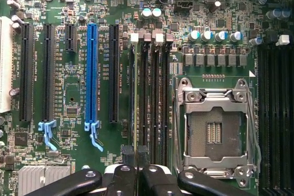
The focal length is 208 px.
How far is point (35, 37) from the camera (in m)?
0.199
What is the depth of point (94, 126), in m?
0.186
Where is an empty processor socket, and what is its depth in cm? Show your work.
Pixel: (214, 127)
Opposite edges: (184, 129), (248, 126)
Apparent size = √((248 − 184)² + (129 − 126)²) = 64 px
Actual size ≈ 6.2 cm
Depth = focal length × actual size / apparent size = 208 × 6.2 / 64 = 20.2 cm
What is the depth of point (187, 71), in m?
0.200
